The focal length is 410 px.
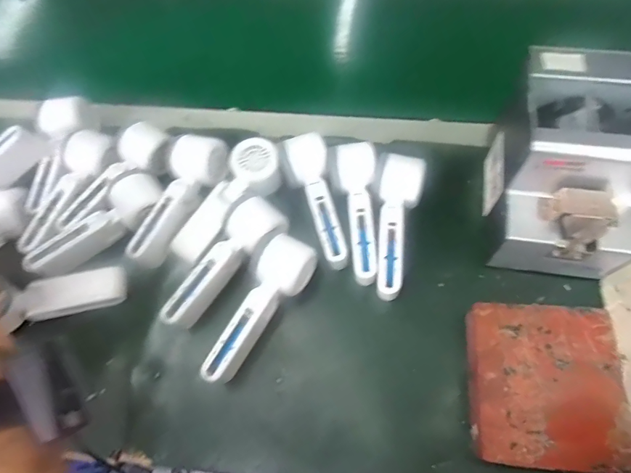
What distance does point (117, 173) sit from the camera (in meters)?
0.505

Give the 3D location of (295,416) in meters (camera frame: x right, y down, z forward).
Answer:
(-0.020, 0.182, 0.403)

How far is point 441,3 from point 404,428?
1095 mm

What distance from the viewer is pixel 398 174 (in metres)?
0.461

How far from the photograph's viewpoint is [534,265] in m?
0.406

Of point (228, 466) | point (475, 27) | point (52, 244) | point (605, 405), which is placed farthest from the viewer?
point (475, 27)

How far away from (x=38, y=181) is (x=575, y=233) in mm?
593

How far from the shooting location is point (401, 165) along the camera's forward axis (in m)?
0.464

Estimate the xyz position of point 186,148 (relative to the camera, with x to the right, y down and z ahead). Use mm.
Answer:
(-150, -102, 489)

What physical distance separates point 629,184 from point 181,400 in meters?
0.483

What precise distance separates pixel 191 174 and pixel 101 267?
149mm

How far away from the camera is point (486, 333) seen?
383 millimetres

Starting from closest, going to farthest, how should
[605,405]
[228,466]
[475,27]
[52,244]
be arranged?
[605,405] → [228,466] → [52,244] → [475,27]

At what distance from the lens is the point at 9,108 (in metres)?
0.651

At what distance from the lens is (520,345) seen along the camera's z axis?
370 mm

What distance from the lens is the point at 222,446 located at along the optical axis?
0.400 metres

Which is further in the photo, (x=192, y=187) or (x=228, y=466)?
(x=192, y=187)

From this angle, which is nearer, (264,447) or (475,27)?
(264,447)

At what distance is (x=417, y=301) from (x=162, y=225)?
297mm

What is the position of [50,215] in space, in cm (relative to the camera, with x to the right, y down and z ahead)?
(-30.7, -2.3, 49.0)

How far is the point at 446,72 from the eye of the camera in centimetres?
123.0

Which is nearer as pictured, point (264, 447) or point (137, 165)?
point (264, 447)

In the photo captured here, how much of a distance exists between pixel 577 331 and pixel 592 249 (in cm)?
7.9
